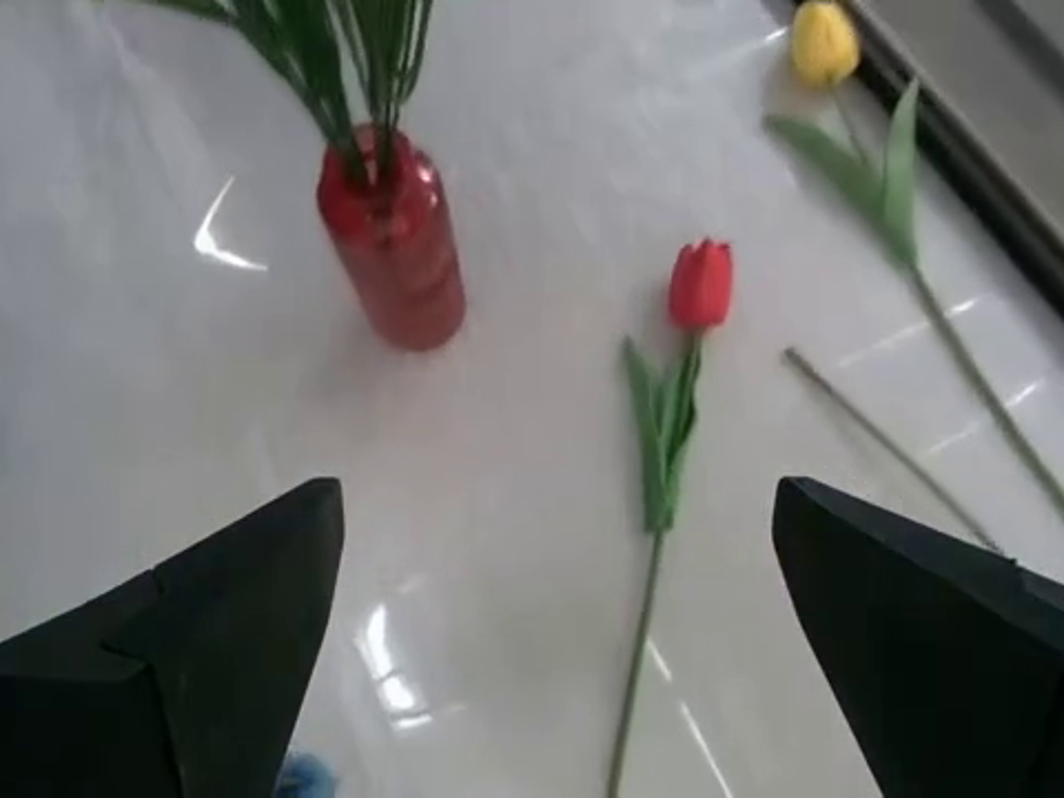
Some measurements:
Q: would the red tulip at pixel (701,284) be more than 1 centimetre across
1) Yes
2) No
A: 1)
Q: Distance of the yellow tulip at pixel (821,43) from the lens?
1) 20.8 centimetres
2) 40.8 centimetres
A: 2)
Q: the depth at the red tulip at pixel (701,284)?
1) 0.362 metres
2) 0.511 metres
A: 1)
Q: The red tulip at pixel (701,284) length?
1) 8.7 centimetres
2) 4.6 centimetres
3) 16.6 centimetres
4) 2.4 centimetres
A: 2)
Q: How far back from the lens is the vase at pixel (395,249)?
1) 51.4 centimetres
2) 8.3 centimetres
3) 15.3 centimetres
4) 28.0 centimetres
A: 4)
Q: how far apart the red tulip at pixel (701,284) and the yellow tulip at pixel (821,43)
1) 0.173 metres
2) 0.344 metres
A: 1)
